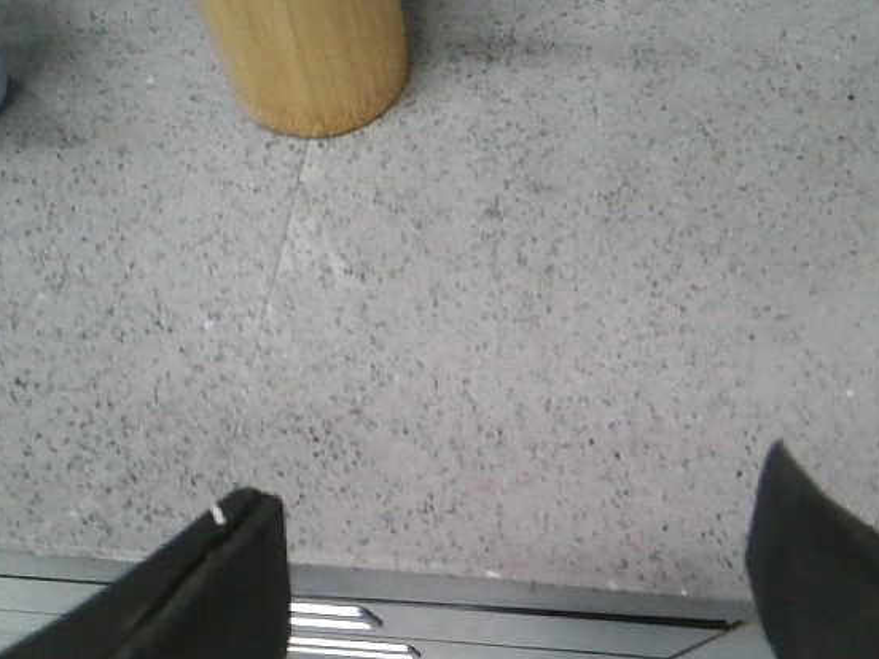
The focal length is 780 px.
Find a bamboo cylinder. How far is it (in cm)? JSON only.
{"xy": [306, 32], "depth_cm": 29.3}
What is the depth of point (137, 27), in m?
0.379
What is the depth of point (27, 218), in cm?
32.8
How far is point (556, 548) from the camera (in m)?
0.261
